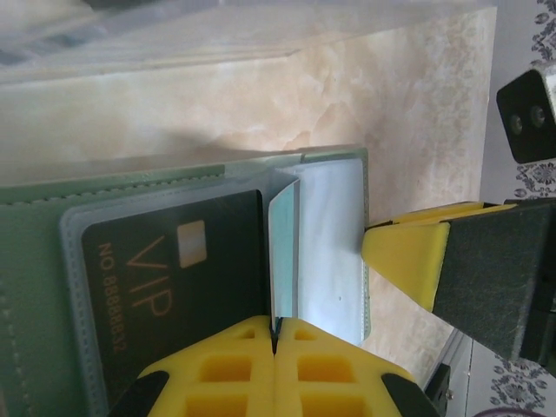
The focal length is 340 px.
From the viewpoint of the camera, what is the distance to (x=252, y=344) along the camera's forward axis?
7.4 centimetres

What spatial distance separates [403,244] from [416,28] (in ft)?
0.519

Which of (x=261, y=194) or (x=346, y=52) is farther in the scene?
(x=346, y=52)

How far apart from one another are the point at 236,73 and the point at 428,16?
199 millimetres

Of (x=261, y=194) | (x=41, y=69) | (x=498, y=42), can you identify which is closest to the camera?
(x=41, y=69)

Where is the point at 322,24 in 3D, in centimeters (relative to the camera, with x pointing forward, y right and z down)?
(13.7, 2.0, -7.5)

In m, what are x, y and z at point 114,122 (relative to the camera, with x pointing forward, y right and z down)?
(0.077, -0.036, -0.020)

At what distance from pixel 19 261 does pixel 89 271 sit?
1.3 centimetres

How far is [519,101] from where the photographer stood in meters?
0.164

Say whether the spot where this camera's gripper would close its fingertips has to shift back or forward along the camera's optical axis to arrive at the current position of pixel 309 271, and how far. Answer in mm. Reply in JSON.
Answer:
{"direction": "forward", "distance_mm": 43}

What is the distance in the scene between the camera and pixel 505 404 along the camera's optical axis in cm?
55.8

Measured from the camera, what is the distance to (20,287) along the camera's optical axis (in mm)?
62

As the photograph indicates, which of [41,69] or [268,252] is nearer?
[41,69]

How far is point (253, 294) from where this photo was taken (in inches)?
4.45

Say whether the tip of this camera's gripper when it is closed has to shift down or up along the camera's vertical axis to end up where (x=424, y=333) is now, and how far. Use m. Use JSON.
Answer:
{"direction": "down", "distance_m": 0.080}

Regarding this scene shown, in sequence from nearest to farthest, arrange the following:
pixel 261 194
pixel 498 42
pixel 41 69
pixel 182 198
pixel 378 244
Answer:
pixel 41 69 → pixel 182 198 → pixel 261 194 → pixel 378 244 → pixel 498 42

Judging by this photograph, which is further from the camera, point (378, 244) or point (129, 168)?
point (378, 244)

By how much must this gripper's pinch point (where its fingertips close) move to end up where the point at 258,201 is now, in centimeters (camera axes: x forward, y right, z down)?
(1.8, -0.5, -3.7)

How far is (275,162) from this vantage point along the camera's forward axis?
12.1cm

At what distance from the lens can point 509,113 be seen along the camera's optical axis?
17.3cm

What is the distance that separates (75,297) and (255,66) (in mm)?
84

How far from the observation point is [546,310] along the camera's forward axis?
4.93 inches

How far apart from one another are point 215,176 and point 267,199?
0.077 ft

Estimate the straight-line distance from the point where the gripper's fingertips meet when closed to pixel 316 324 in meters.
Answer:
0.055

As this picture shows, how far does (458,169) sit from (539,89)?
0.717 feet

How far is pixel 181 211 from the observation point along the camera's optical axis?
8.9 cm

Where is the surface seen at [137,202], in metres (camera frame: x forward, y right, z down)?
(0.079, -0.031, -0.002)
